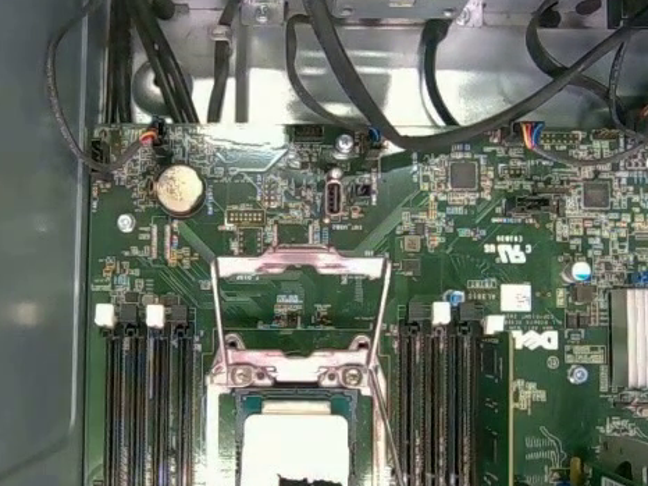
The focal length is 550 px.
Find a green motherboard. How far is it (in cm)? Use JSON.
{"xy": [492, 263], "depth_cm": 23.9}
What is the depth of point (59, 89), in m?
0.213
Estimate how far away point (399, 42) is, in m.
0.258
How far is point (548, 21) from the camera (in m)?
0.259
